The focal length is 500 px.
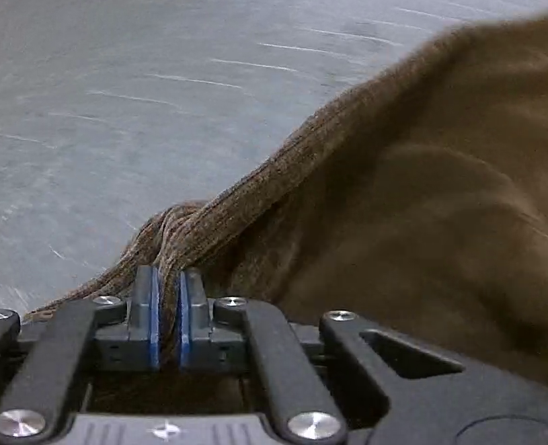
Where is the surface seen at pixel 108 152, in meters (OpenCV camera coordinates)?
(-0.118, -0.049, 0.343)

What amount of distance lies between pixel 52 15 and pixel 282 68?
0.251m

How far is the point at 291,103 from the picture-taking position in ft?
1.251

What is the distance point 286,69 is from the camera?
0.407m

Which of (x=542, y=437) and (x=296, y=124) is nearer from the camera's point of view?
(x=542, y=437)

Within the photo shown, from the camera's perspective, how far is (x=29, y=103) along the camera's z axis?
36.9cm

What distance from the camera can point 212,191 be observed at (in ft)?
1.081

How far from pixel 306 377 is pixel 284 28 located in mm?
414

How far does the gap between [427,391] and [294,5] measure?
0.456 m

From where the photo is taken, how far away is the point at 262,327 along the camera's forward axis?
0.321ft

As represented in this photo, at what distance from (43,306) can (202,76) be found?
0.736 feet

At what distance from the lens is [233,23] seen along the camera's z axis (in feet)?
1.453

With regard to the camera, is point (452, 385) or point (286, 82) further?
point (286, 82)

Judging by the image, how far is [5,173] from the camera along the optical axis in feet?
1.073

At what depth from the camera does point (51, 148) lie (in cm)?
34.4

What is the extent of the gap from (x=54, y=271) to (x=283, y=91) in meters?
0.222

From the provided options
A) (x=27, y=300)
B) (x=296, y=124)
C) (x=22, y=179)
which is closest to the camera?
(x=27, y=300)

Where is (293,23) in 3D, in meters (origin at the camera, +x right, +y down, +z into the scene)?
(0.023, -0.185, 0.446)

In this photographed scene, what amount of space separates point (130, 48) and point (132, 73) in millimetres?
38

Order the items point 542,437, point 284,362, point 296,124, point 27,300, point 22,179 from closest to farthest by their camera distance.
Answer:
point 542,437 → point 284,362 → point 27,300 → point 22,179 → point 296,124

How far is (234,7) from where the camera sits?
1.505 ft

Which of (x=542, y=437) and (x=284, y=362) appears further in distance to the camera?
(x=284, y=362)

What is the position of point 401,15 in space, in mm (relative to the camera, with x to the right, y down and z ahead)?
(136, -202, 465)
